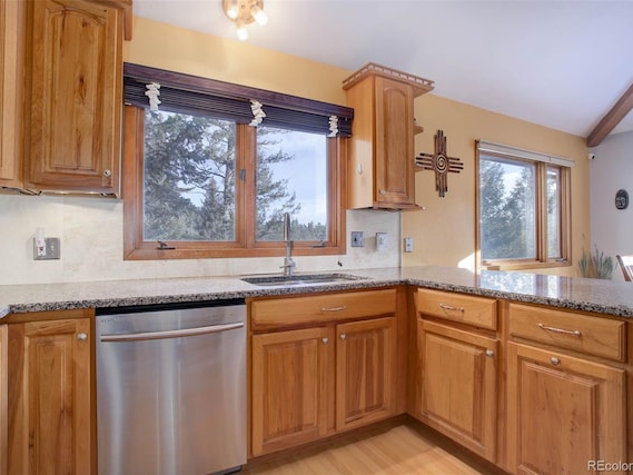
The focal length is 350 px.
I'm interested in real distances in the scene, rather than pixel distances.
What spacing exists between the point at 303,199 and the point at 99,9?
1499 millimetres

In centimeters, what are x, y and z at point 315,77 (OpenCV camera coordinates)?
(-1, -114, 248)

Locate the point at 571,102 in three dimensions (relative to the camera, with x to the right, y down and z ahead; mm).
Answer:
(2536, -1343, 3578)

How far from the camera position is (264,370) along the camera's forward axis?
5.42 feet

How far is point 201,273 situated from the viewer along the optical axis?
206 centimetres

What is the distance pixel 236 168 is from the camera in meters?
2.22

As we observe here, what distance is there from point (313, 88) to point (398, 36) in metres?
0.69

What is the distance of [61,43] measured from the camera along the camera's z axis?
1.47 meters

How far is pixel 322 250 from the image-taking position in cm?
247

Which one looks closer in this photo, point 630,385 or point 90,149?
point 630,385

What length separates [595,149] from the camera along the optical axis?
13.9 ft

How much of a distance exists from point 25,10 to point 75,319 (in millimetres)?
1317

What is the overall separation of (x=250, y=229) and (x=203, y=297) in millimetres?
817

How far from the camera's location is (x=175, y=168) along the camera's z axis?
206 cm

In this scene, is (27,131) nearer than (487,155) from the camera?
Yes

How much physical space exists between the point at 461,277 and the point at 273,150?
1437 mm

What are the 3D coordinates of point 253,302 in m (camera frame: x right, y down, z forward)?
(-0.30, 0.30, 1.62)

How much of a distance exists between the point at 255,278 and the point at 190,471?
3.22ft

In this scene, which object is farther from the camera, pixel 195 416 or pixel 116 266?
pixel 116 266

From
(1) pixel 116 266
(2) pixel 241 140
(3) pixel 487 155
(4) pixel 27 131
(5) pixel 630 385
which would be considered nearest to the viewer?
(5) pixel 630 385

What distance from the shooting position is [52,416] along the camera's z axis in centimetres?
126

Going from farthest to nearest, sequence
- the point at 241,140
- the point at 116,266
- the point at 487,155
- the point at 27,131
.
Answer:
1. the point at 487,155
2. the point at 241,140
3. the point at 116,266
4. the point at 27,131

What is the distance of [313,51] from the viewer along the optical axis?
7.90 ft
